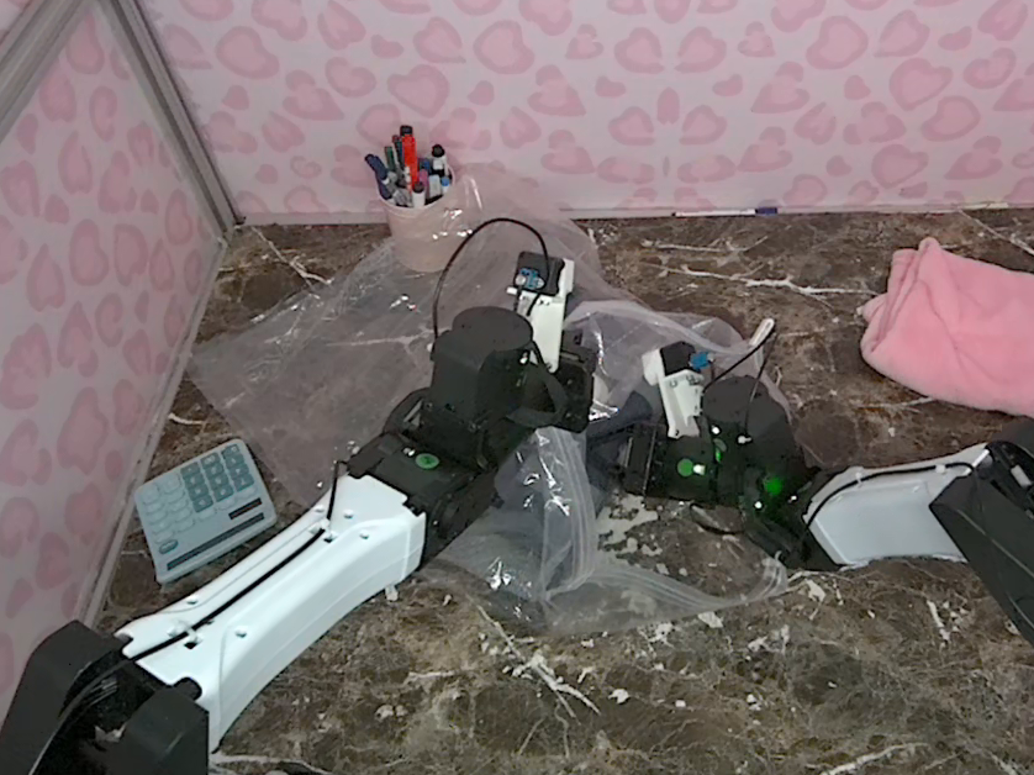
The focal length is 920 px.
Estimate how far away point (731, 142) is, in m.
1.188
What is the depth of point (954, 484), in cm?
56.6
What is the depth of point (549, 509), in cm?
80.7
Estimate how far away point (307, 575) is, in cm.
51.5
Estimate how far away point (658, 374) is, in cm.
88.0
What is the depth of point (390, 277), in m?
1.076
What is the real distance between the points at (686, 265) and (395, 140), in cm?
39.1
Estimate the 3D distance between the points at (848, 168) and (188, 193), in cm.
86.4
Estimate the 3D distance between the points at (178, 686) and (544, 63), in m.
0.813
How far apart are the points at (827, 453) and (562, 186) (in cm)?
50.2
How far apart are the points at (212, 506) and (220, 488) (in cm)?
2.3
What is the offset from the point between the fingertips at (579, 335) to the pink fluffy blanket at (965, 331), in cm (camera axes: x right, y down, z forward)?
43.4, 0.6, 22.1
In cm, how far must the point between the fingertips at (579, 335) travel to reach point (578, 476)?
12.9
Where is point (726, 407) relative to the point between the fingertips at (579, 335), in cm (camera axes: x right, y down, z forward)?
12.6, 5.7, -7.3
